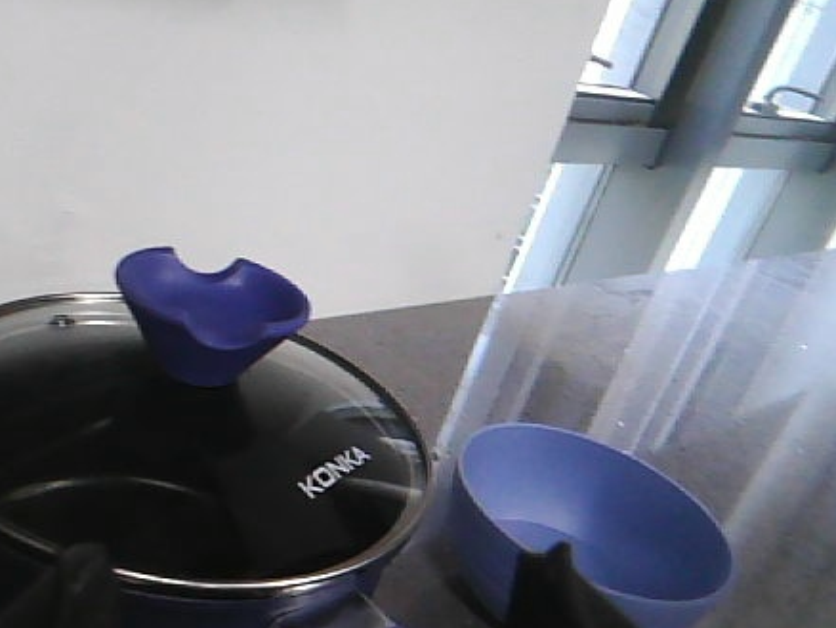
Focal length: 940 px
To push the pot seen at [44, 441] off the nearer of the photo's left and right edges, which side of it do I poke, right or left?
Answer:
right
Is the left half of the image free of the part of the pot seen at [44, 441]?
Answer:
no
